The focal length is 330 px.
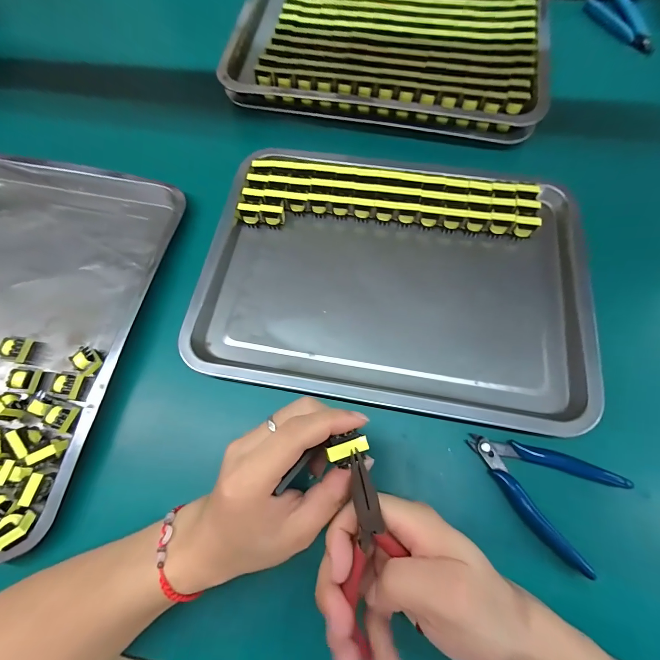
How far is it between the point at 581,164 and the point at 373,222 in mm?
448

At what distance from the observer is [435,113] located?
403mm

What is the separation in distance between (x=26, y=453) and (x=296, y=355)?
24.3cm

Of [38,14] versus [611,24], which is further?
[38,14]

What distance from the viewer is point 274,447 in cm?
18.6

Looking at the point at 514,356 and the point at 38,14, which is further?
the point at 38,14

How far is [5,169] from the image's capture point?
40.8 cm

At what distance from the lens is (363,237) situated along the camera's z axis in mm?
380

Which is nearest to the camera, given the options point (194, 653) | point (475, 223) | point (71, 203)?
point (194, 653)

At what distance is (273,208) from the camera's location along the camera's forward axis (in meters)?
0.36

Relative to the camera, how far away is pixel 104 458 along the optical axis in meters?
0.29

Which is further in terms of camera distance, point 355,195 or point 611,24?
point 611,24

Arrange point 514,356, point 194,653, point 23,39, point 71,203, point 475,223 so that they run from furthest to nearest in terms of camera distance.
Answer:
point 23,39, point 71,203, point 475,223, point 514,356, point 194,653

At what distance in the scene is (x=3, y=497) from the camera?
275 mm

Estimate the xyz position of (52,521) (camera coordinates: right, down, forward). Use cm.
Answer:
(-22.4, 15.5, 26.8)

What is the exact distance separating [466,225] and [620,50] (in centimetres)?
40.4

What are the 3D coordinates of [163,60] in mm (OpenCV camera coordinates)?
(-407, -656, 811)

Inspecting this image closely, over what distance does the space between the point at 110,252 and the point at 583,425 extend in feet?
1.62

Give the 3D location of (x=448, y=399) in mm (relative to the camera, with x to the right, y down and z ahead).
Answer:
(108, 64, 304)

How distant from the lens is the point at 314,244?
37.6cm

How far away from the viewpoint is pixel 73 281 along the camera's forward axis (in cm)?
36.7

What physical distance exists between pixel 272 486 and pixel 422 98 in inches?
17.12

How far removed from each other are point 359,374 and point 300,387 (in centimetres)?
5.7
